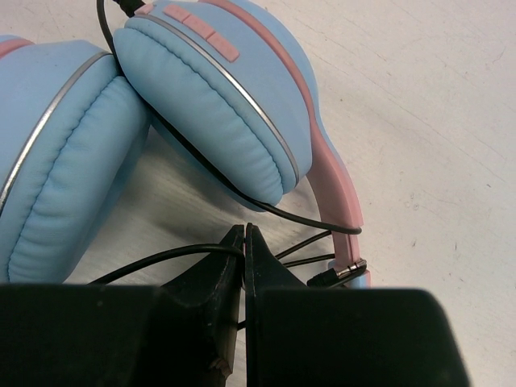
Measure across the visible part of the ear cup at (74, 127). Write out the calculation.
Real size ≈ 7.0 cm
Edges: (74, 41), (74, 267)
Size in the image = 267 − 41 = 226 px
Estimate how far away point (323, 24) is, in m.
0.19
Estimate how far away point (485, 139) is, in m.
0.21
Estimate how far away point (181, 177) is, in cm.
16.4
